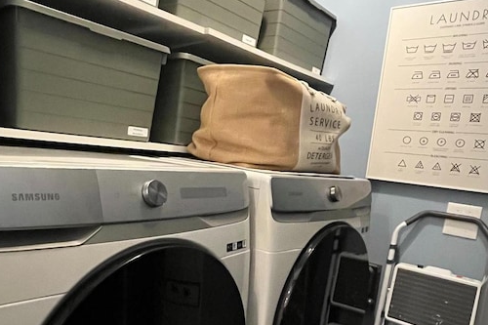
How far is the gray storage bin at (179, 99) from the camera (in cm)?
145.4
